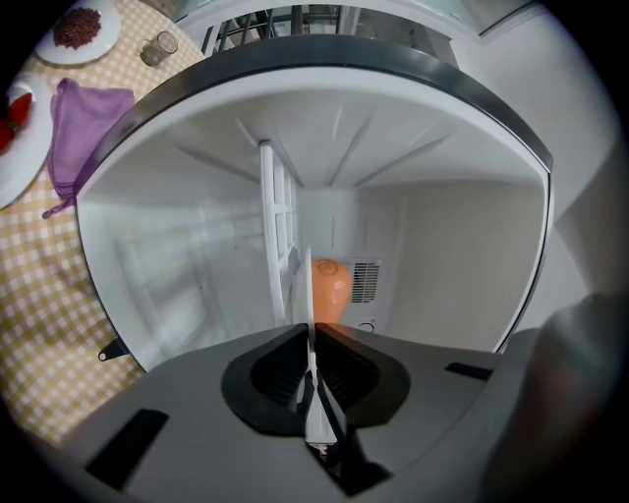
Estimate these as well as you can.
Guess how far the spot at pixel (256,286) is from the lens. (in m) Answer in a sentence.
The range from the camera to the spot at pixel (256,286) is 0.246 metres.
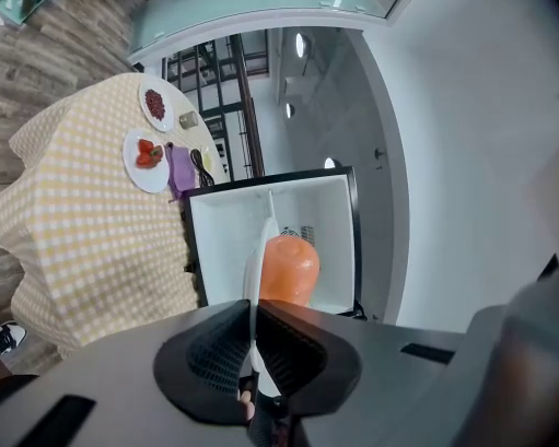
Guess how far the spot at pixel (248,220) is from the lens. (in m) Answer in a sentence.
The range from the camera to the spot at pixel (248,220) is 0.559 metres.
